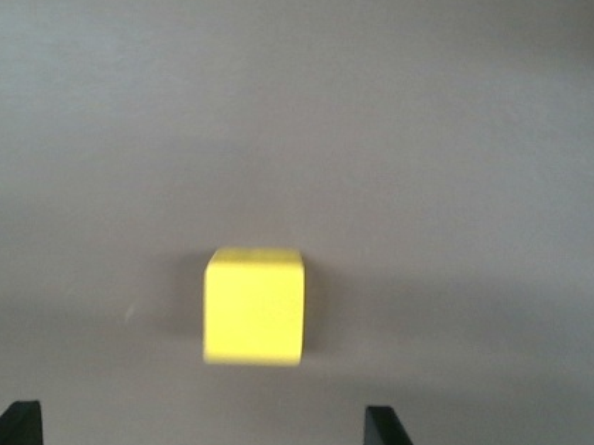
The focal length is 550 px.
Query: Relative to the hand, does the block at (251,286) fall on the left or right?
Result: right
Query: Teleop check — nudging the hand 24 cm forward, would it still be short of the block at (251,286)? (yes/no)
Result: no
